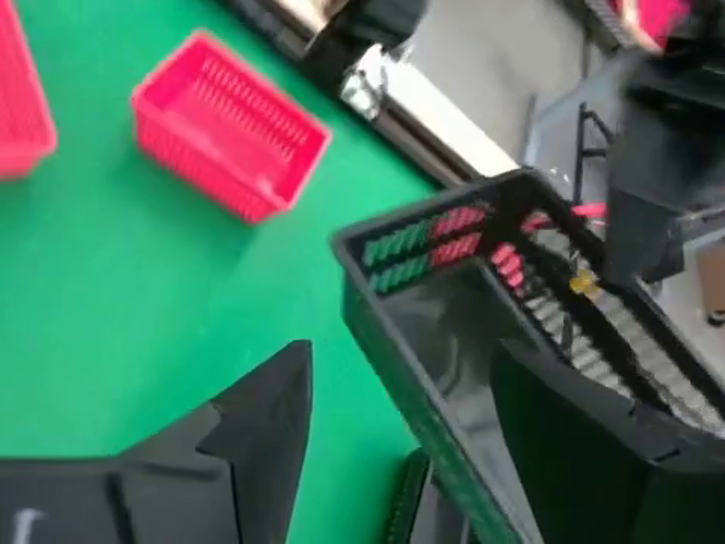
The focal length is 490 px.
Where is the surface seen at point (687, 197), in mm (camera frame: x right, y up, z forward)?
(120, 28, 182)

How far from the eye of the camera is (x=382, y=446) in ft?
1.431

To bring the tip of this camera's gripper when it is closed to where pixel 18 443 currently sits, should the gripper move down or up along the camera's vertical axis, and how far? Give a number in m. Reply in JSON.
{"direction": "down", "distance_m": 0.086}

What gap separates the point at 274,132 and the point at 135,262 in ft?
0.623

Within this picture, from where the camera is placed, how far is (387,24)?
20.20 inches

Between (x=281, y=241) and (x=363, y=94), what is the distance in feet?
0.776

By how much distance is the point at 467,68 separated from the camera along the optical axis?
8.109 ft

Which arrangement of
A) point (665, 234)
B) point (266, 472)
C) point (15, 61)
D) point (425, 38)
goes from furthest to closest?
point (425, 38) > point (15, 61) > point (665, 234) > point (266, 472)

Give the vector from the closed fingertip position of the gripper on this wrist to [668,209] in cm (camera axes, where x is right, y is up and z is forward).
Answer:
(10.6, 4.2, 7.5)

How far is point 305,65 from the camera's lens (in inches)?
22.49

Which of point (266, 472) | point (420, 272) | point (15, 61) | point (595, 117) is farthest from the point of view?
point (595, 117)

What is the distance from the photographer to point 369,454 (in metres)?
0.425

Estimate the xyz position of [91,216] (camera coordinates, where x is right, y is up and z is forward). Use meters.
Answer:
(-0.209, 0.042, 0.370)

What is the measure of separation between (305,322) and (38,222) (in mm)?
222

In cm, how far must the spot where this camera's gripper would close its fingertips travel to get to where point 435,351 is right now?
11.1

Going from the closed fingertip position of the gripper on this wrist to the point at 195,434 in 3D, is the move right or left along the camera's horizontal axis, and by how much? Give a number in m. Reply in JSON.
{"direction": "left", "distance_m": 0.030}

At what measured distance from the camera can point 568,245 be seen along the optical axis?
0.214 meters

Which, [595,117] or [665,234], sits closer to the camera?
[665,234]

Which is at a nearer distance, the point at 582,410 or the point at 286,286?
the point at 582,410

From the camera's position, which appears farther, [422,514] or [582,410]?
[422,514]

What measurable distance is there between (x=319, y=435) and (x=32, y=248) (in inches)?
10.19

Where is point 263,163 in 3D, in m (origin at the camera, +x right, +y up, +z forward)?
(-0.097, 0.106, 0.477)

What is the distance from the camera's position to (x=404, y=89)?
666 mm

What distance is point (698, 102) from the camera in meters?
0.179

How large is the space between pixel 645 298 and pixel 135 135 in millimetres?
403

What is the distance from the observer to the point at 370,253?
0.622ft

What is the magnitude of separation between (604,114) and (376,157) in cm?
315.2
